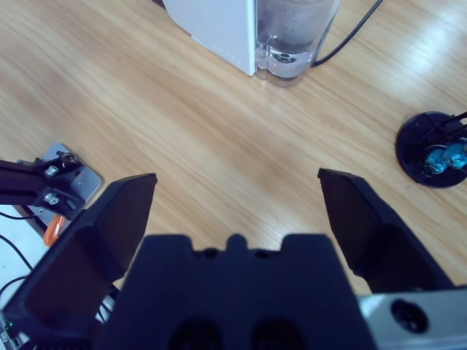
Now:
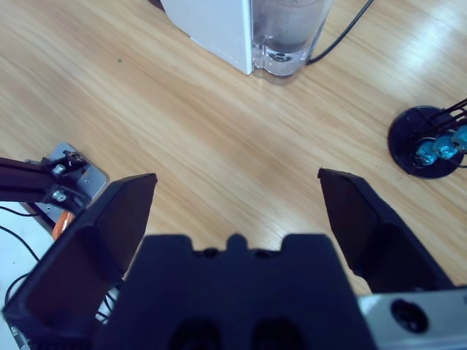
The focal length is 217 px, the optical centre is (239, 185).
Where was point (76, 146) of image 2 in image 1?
[71, 147]
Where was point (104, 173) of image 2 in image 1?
[99, 176]
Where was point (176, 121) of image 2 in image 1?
[175, 122]
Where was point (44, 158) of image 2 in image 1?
[37, 159]
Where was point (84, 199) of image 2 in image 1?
[77, 202]
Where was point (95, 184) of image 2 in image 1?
[89, 186]
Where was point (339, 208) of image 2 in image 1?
on the gripper
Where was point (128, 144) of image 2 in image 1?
[125, 145]
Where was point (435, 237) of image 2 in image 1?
[443, 248]
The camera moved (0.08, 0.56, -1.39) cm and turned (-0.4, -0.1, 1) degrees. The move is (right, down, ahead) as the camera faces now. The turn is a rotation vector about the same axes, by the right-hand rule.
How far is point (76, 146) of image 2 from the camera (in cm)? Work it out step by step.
Match in image 1: (71, 147)
Lens distortion: small
Without the rotation = (71, 147) rotated by (0.4, 0.1, -1) degrees = (71, 148)
Shift in x = 71 - 76 = -5 px, too small to triangulate
Depth ≈ 36.7 cm
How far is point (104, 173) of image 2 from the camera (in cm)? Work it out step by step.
Match in image 1: (99, 176)
Lens distortion: small
Without the rotation = (99, 176) rotated by (0.4, 0.1, -1) degrees = (99, 177)
Shift in x = 99 - 104 = -5 px, too small to triangulate
Depth ≈ 35.7 cm
